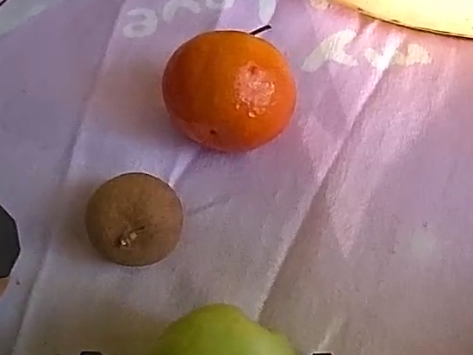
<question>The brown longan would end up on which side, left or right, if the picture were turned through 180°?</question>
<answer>right</answer>
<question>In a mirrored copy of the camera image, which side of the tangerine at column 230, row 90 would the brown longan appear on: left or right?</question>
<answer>right</answer>
